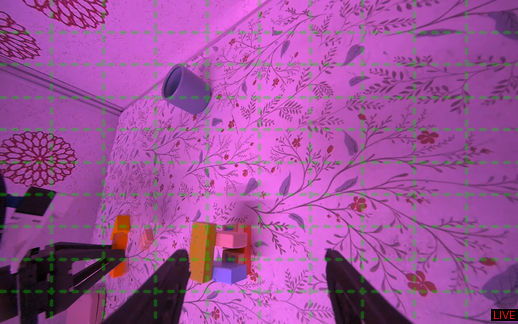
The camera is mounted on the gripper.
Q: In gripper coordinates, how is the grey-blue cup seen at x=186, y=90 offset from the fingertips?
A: 13.5 centimeters left, then 3.8 centimeters up, then 31.5 centimeters forward.
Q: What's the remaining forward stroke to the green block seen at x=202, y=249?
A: 8.4 centimeters.
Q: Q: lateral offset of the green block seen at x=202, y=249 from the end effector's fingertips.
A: 6.3 centimeters left.
